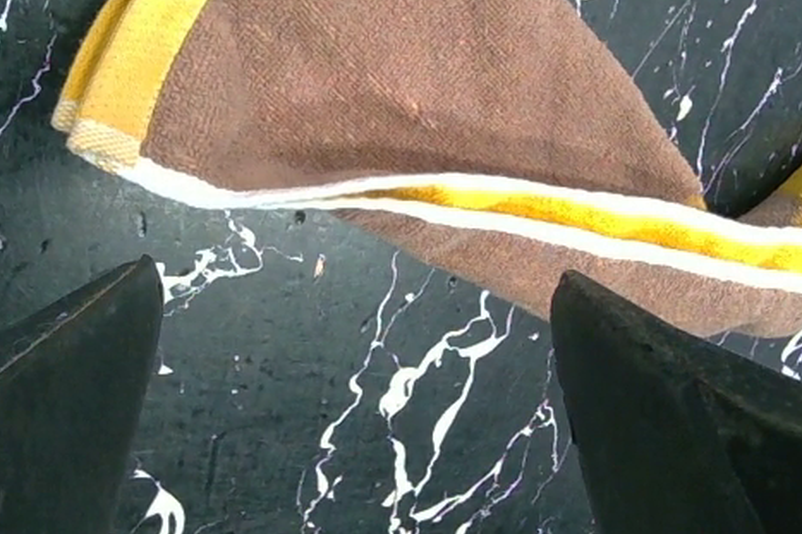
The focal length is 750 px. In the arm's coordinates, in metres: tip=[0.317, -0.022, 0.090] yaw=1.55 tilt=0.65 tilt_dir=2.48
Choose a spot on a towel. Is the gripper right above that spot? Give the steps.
Towel: at (340, 60)
Spot straight below the gripper: (276, 195)
Error right in the picture: about 0.026 m
Error up in the picture: about 0.029 m
Picture right, in the arm's axes = (cos(yaw), sin(yaw)) = (cos(1.55), sin(1.55)) = (0.021, 1.000)
Picture up, in the arm's axes = (-sin(yaw), cos(yaw)) = (-1.000, 0.021)
Move = error right * picture right + error up * picture up = 0.026 * (0.021, 1.000) + 0.029 * (-1.000, 0.021) = (-0.028, 0.027) m
Target = tip + move = (0.317, -0.022) + (-0.028, 0.027) = (0.289, 0.005) m
Distance to move = sqrt((-0.028)^2 + 0.027^2) = 0.039 m
Lined up (within 0.02 m)? 0.039 >= 0.02, so no
